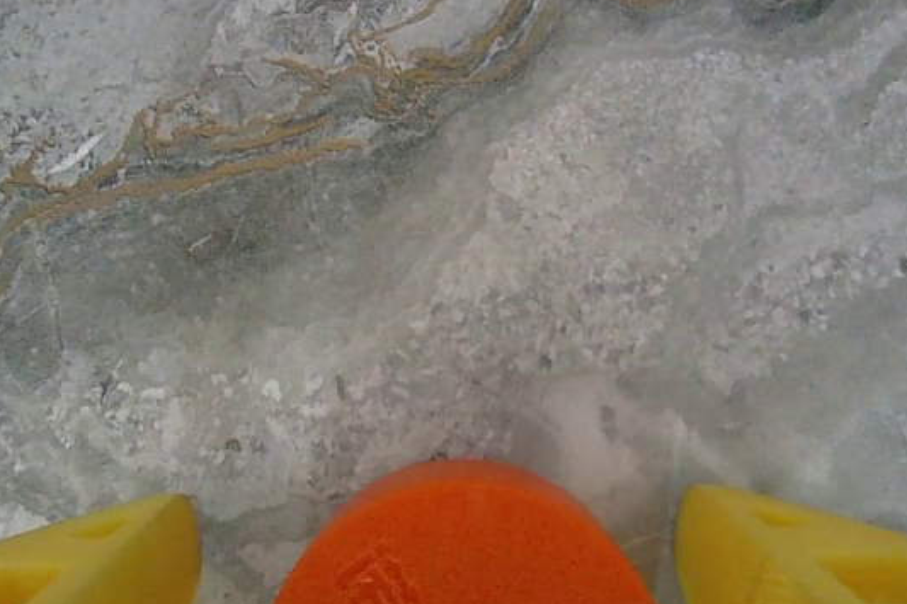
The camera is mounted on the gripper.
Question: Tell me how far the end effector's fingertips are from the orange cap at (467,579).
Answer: 0.6 inches

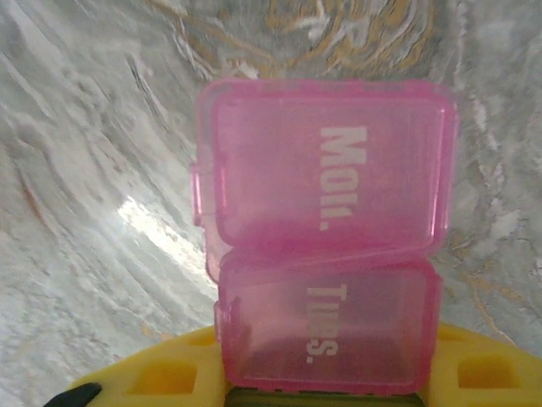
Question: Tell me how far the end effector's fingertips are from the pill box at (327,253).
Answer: 1.4 inches

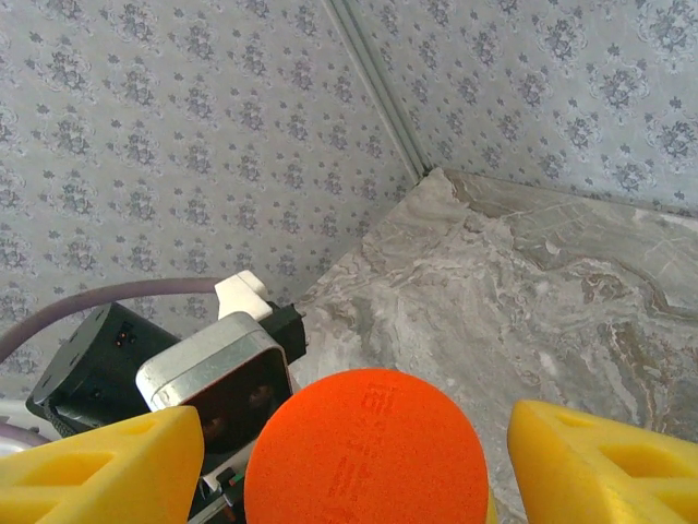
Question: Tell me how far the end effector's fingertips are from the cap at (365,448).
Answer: 0.3 inches

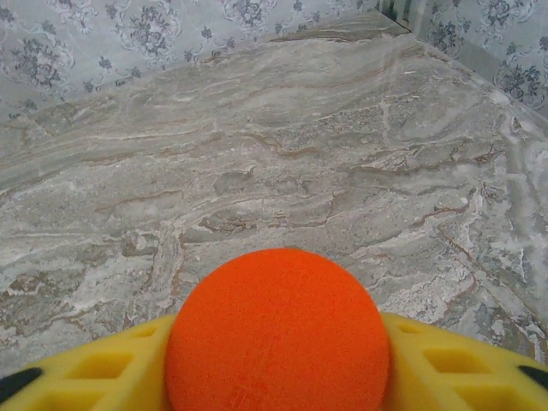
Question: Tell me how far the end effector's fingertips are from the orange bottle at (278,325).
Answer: 0.8 inches

